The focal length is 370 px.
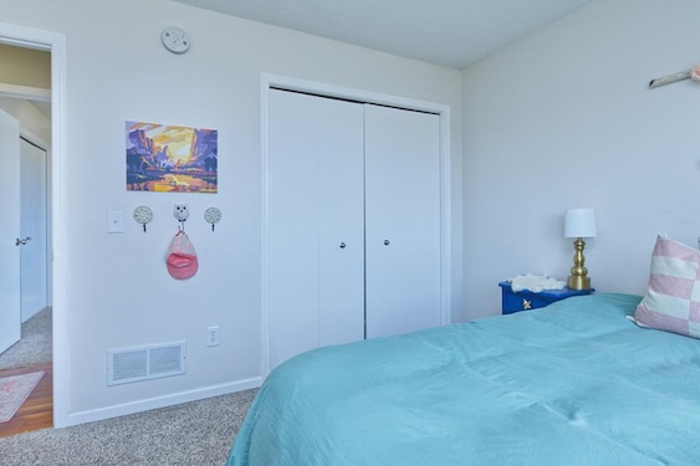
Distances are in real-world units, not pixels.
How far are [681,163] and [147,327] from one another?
9.90 ft

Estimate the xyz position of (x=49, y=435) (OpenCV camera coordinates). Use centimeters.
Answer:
(-156, 105, 198)

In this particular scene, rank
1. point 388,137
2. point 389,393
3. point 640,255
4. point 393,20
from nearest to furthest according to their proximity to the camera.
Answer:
1. point 389,393
2. point 640,255
3. point 393,20
4. point 388,137

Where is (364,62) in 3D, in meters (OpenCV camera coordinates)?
(0.12, -1.32, 2.83)

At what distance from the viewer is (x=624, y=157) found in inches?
79.4

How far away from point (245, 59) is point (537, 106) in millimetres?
2027

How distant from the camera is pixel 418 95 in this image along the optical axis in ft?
10.00

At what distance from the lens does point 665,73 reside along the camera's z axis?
1826 millimetres

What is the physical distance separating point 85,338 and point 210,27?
2008mm

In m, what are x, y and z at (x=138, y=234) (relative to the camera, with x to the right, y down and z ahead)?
(-1.25, 0.00, 2.22)

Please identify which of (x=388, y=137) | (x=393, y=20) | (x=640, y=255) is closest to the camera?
(x=640, y=255)

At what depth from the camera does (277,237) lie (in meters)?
2.62

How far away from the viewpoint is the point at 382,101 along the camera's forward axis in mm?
2927

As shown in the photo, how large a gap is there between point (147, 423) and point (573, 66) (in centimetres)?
330

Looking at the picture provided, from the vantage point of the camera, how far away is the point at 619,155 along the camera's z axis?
6.69ft

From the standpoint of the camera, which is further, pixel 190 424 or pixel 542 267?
pixel 542 267

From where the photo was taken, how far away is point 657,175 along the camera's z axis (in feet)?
6.14

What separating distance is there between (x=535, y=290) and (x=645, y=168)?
865 mm

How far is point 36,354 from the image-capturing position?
123 inches

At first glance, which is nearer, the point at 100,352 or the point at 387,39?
the point at 100,352

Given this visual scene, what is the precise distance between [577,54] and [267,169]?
2123 millimetres

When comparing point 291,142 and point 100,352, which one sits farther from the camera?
point 291,142

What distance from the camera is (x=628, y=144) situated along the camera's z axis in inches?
78.6
